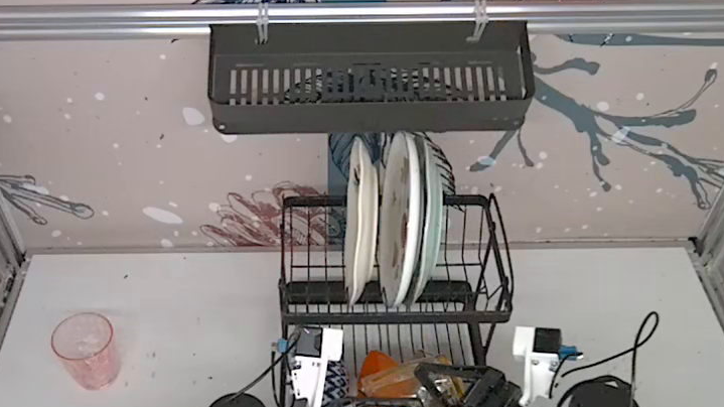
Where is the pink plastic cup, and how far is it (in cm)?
(89, 345), 102.1 cm
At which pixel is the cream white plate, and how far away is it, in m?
(362, 188), 0.762 m
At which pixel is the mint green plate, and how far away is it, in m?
(419, 176), 0.768 m
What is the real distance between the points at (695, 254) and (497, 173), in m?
0.389
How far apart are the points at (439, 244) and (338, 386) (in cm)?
23.8
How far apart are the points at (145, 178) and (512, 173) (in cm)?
58.9
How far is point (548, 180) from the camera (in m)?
1.179
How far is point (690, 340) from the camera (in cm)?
111.6
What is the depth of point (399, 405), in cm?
72.2
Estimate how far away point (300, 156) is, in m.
1.145
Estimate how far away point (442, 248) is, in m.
0.800
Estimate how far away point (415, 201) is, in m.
0.756
